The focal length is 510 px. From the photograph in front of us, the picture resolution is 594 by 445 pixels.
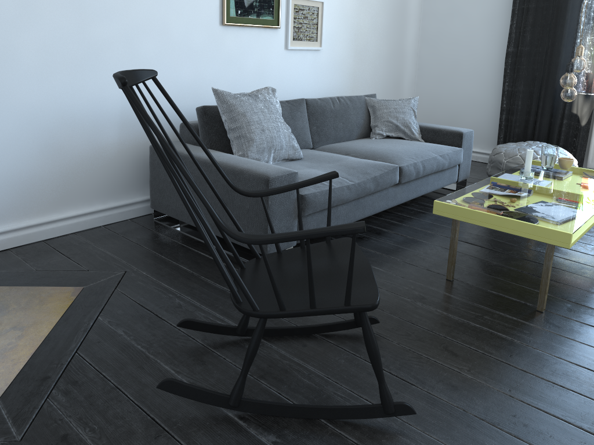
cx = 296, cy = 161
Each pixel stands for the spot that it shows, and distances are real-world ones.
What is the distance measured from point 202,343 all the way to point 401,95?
4.07 metres

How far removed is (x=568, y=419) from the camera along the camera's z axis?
1.57 metres

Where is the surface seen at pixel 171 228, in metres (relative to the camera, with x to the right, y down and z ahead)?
(-0.75, 0.40, 3.06)

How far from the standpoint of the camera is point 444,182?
12.7ft

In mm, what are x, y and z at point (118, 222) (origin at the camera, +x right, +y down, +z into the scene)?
(-1094, 372, 3134)

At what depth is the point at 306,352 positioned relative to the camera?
1.87 m

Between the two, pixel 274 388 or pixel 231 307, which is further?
pixel 231 307

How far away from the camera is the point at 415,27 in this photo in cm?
540

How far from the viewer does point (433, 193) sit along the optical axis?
4.01 metres

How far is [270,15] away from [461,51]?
234 centimetres

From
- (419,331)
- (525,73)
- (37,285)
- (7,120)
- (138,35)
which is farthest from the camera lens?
(525,73)

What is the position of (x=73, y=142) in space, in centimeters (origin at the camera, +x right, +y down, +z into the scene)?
(-125, -11, 286)

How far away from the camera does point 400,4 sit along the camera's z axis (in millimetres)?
5114

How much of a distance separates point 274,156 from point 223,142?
0.33 metres

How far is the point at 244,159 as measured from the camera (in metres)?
2.75

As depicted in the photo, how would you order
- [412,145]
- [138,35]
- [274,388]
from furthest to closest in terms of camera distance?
1. [412,145]
2. [138,35]
3. [274,388]

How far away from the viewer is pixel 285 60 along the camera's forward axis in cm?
401

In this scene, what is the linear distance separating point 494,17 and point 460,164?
1792 millimetres

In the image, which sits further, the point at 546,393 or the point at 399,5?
the point at 399,5

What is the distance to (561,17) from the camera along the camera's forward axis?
4446 mm

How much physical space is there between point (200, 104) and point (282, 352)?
2.03 meters

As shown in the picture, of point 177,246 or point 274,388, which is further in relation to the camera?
point 177,246

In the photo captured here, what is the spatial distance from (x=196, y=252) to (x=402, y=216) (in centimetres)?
142
